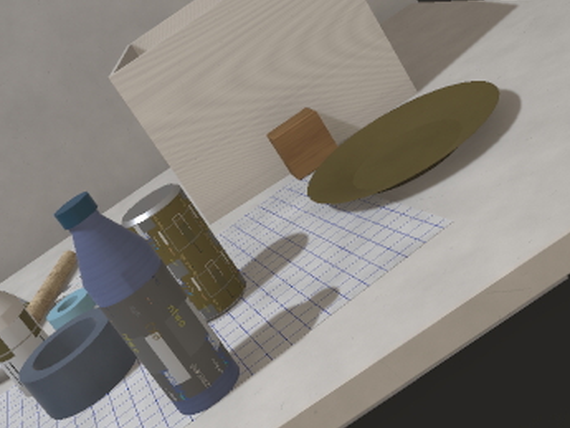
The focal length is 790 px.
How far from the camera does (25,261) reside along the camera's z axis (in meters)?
1.390

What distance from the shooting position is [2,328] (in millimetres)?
794

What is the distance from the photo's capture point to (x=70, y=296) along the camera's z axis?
0.995 m

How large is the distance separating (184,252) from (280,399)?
0.197m

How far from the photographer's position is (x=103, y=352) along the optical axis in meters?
0.723

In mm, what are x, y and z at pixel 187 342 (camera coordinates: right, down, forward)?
(-73, 96, 585)

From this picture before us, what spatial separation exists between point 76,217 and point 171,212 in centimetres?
14.9

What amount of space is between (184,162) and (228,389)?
1.367 ft

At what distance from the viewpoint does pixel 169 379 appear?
591 millimetres

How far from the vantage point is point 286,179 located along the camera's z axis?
3.199 ft

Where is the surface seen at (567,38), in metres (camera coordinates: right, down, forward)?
(0.291, -0.181, 0.851)

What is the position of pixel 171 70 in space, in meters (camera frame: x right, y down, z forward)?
(-0.135, -0.169, 0.927)

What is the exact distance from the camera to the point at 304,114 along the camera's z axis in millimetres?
930

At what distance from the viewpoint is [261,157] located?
3.193 ft

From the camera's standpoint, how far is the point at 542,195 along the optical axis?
602 mm
